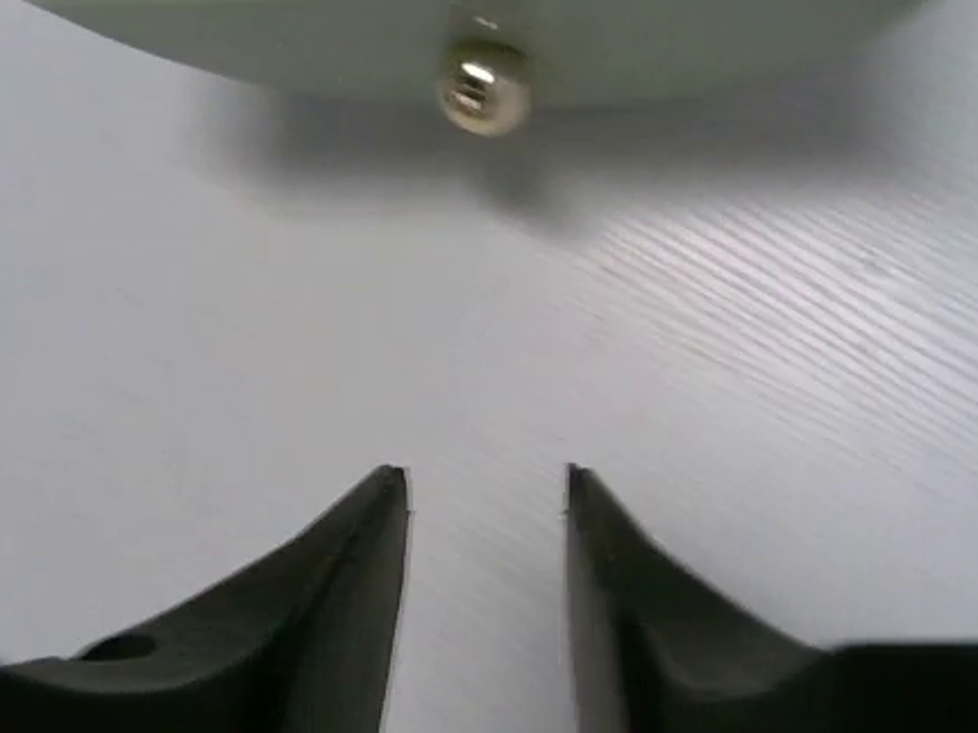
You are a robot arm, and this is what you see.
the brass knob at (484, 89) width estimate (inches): 1
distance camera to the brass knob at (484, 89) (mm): 214
